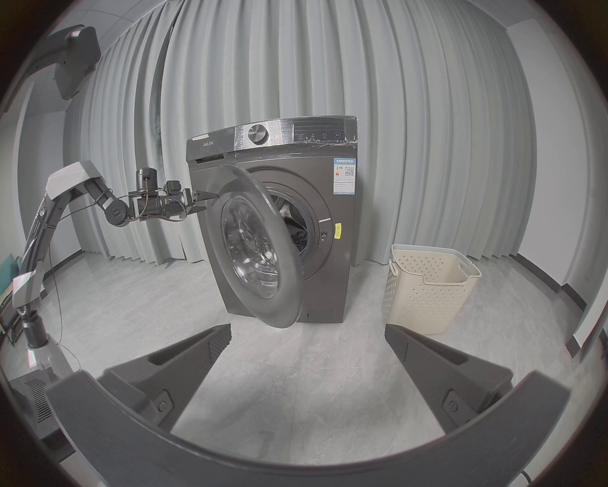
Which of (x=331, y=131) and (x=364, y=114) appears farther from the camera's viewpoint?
(x=364, y=114)

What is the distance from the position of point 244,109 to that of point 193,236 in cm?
105.5

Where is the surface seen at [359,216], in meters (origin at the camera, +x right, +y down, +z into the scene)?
(0.364, -0.178, 1.060)

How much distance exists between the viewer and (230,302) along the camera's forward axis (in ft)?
2.469

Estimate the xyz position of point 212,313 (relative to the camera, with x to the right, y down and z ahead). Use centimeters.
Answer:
(-51.0, 39.3, 80.5)

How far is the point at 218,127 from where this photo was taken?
2.977 feet

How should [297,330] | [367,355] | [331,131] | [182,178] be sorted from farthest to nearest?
[182,178], [297,330], [367,355], [331,131]

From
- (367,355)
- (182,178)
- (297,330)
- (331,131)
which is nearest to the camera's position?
(331,131)

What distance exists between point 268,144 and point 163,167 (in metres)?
1.180

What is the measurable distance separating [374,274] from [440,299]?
22.93 inches

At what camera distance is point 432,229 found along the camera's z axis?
105.7 cm

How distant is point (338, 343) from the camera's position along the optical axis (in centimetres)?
64.7

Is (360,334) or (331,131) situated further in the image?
(360,334)

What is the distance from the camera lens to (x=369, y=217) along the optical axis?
3.569 ft

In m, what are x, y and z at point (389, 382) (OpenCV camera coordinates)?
(0.316, 0.518, 0.456)

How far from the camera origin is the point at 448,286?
1.628ft

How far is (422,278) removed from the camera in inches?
20.22

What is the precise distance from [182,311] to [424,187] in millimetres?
1738

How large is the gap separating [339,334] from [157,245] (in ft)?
5.115

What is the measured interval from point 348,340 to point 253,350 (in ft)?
1.369

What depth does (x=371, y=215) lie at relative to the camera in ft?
3.630

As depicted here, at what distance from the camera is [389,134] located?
2.834 ft

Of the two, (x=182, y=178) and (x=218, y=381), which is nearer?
(x=218, y=381)
